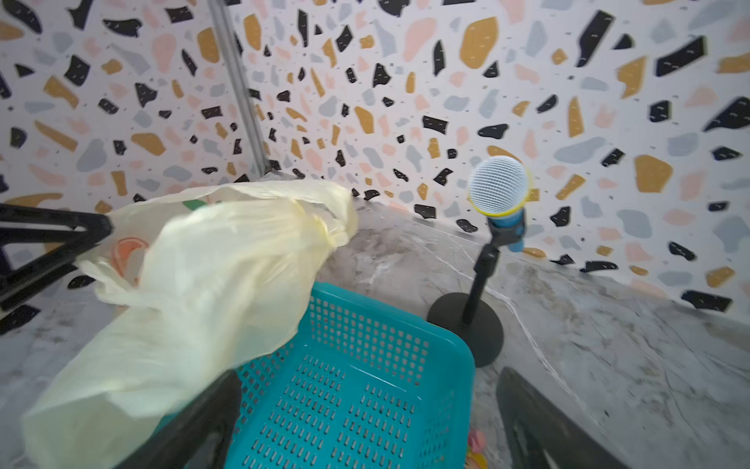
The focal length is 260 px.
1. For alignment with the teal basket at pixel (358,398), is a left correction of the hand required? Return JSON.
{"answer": true}
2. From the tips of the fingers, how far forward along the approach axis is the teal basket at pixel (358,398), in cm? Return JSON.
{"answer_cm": 15.5}
